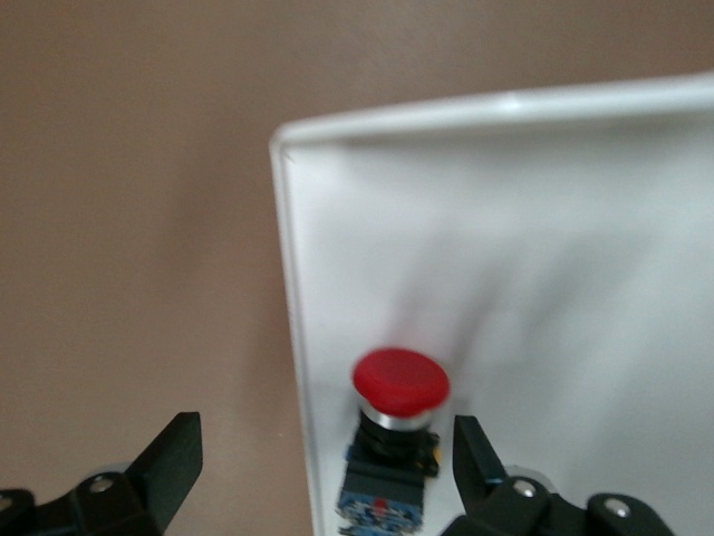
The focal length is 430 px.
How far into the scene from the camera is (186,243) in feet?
1.129

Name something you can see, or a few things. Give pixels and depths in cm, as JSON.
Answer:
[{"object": "small red-capped push-button", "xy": [398, 415], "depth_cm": 17.7}]

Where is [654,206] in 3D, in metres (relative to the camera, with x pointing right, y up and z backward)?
(0.109, 0.024, -0.159)

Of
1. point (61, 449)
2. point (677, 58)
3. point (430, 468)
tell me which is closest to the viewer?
point (430, 468)

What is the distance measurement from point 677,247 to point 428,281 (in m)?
0.094

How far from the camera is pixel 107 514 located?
0.316 ft

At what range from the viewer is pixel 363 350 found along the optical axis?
0.646 feet

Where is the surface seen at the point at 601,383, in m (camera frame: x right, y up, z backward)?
(0.104, -0.049, -0.184)

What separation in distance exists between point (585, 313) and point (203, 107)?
0.283 metres

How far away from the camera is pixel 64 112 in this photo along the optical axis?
33.0 centimetres

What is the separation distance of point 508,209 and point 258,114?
212mm

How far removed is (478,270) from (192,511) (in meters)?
0.403

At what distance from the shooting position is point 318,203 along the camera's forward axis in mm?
178

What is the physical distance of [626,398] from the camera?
0.604 feet

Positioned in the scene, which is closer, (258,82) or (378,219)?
(378,219)

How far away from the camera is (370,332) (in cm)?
19.4

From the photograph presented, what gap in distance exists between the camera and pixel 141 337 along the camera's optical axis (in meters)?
0.375

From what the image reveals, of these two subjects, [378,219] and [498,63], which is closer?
[378,219]
